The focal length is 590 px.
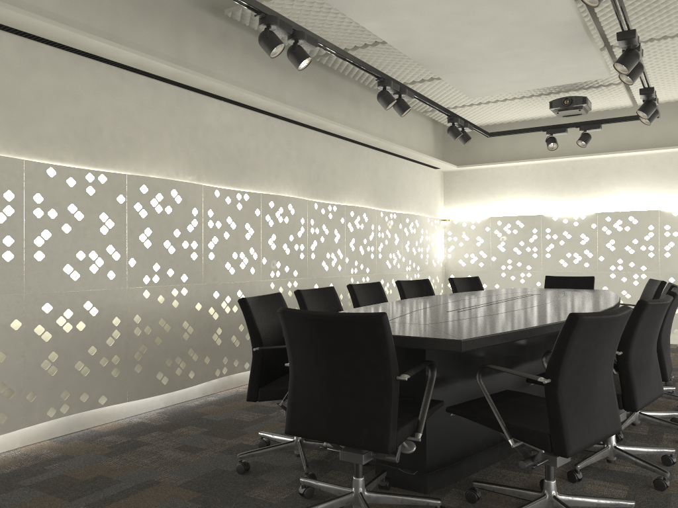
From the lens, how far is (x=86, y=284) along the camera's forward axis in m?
3.11

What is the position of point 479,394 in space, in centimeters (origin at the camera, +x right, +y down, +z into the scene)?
(61, 61, 255)

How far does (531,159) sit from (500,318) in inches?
182

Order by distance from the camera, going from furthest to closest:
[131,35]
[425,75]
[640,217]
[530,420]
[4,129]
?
[640,217], [425,75], [131,35], [4,129], [530,420]

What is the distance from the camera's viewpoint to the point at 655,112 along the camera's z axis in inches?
166

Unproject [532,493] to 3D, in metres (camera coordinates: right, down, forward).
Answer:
(0.68, 0.85, 2.08)

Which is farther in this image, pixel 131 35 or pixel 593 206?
pixel 593 206

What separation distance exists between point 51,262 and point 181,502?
4.71 ft

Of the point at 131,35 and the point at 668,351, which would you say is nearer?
the point at 668,351

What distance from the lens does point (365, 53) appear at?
14.8 ft

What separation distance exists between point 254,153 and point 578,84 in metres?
3.06

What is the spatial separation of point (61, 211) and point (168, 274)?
83 centimetres

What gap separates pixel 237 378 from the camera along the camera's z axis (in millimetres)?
4215

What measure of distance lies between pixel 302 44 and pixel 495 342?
1828mm

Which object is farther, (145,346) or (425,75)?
(425,75)

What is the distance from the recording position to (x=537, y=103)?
5.98 m

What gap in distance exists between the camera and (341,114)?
5.45 metres

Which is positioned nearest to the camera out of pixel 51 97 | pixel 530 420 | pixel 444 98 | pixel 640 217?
pixel 530 420

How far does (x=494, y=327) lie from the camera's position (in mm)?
2236

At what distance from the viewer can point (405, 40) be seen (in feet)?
10.9

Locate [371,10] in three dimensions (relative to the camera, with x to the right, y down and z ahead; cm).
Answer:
(16, -121, 292)

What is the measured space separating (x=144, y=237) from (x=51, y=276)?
673 millimetres

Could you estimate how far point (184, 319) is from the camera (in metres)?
3.72
